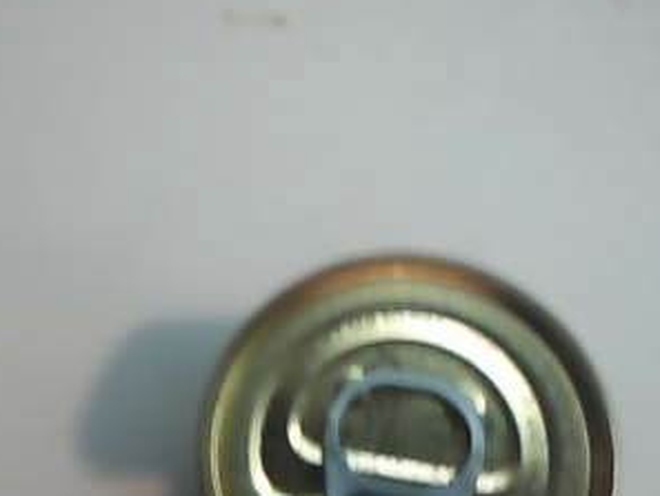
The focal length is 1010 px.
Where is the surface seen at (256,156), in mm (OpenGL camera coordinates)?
(-14, 17, -190)

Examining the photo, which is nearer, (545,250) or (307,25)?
(545,250)

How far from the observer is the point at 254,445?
5.14 inches

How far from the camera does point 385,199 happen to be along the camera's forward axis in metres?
0.18

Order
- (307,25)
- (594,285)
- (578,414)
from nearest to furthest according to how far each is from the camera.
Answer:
(578,414), (594,285), (307,25)

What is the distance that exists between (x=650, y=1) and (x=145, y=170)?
0.10 metres

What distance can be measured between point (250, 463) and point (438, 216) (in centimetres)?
6.9

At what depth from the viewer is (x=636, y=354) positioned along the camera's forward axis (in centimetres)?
17.1

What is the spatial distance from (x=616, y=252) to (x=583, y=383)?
0.05 metres

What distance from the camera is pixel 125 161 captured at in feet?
0.63

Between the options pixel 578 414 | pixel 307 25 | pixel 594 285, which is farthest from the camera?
pixel 307 25

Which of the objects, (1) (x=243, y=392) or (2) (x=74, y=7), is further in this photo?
(2) (x=74, y=7)

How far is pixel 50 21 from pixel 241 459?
0.11 metres

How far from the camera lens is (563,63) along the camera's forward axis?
0.19 m

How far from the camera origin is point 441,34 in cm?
19.6

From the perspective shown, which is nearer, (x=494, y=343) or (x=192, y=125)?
(x=494, y=343)

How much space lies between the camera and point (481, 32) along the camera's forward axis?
0.20 m

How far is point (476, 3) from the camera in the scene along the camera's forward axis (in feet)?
0.65

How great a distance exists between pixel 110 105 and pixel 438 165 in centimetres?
6.5

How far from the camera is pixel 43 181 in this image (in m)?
0.19

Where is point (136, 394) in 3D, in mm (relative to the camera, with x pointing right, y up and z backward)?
(-34, -26, -175)

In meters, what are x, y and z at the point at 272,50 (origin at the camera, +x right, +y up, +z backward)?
(-0.011, 0.039, -0.197)

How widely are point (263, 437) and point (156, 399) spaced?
0.159ft
